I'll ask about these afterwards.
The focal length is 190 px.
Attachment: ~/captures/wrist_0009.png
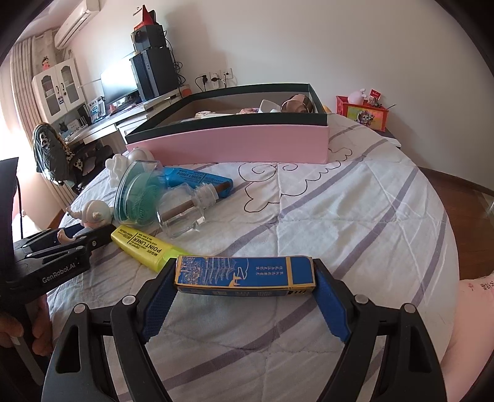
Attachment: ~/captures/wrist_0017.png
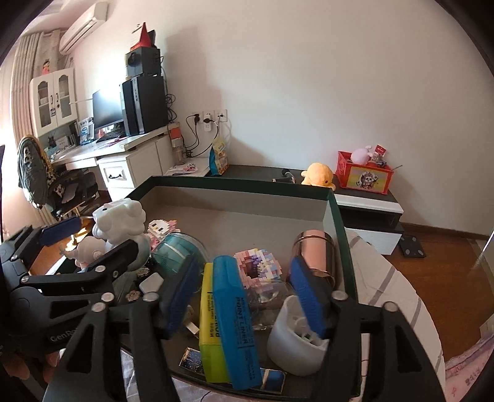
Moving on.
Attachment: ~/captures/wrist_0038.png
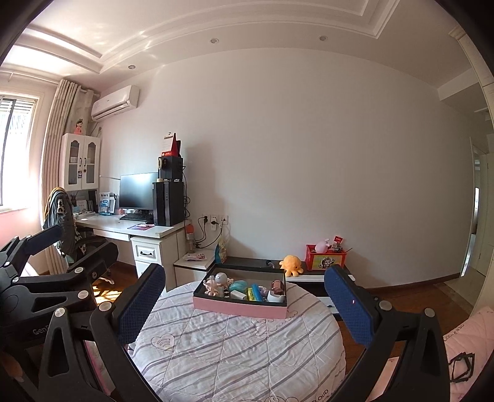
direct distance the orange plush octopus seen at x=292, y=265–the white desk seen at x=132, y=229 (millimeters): 1305
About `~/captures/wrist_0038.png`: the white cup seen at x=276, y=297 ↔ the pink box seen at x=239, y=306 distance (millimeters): 111
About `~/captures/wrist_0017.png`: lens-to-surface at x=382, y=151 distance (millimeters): 944
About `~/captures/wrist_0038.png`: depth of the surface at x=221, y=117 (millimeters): 1657
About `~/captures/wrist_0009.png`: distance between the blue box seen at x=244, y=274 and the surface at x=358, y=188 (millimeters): 139
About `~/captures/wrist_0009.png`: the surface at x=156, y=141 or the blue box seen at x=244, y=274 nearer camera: blue box seen at x=244, y=274
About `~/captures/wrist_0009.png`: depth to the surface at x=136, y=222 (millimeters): 157
